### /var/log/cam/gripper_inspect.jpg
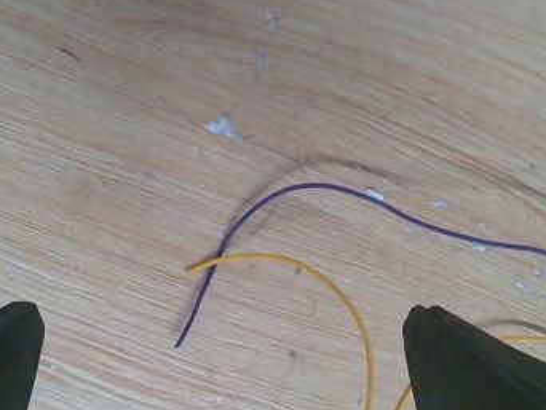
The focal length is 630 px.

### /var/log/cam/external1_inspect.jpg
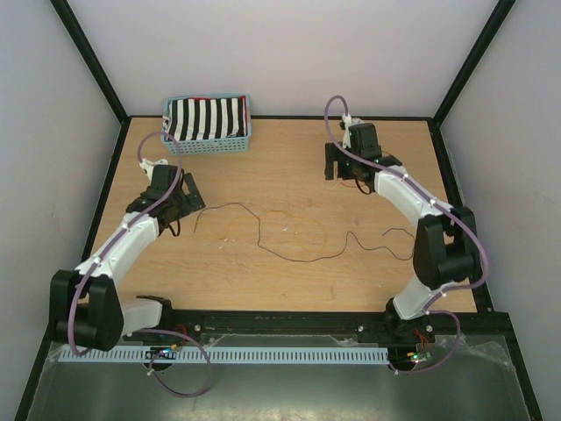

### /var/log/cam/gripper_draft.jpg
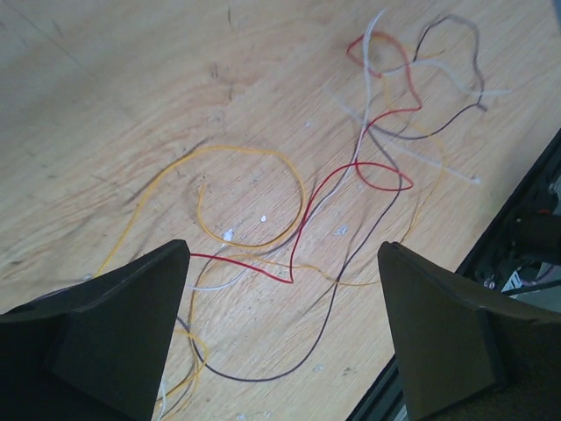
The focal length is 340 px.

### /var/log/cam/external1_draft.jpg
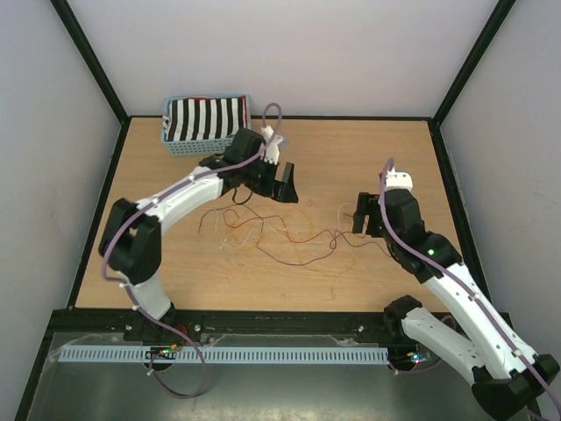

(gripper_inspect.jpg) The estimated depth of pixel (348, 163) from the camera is 24.8 cm.
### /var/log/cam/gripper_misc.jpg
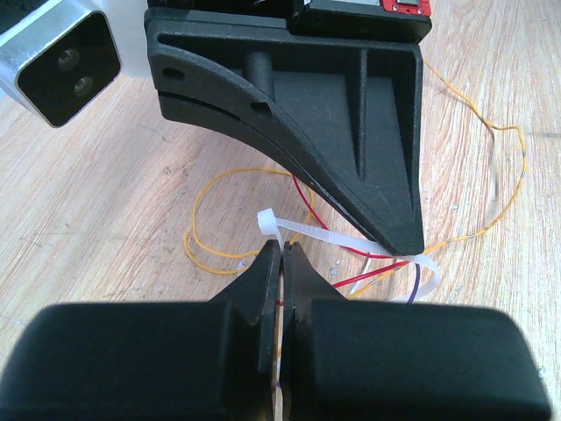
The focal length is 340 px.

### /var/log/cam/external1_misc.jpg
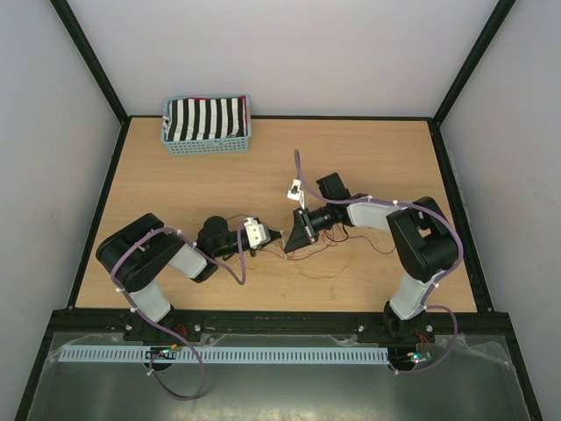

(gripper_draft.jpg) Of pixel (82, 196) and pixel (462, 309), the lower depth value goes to pixel (462, 309).
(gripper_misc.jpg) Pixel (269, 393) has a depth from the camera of 7.0 cm.
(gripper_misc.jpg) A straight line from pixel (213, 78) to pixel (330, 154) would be 5.0 cm long.
